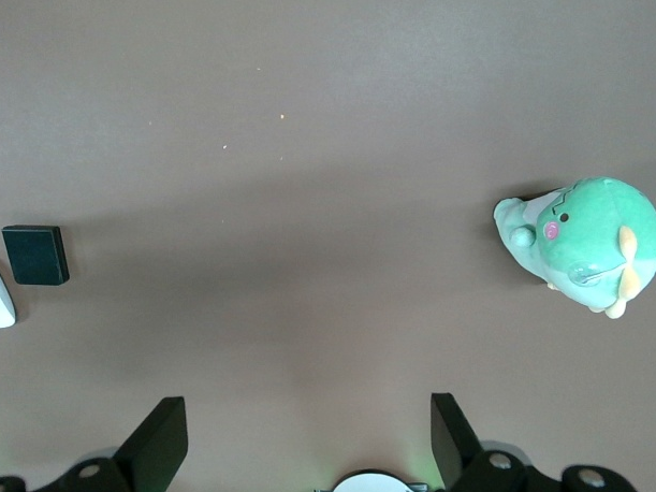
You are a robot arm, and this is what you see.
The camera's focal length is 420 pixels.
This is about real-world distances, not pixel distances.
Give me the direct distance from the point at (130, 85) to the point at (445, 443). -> Roughly 0.541 meters.
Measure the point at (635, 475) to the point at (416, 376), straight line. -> Roughly 0.386 meters.
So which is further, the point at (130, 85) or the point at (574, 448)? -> The point at (574, 448).
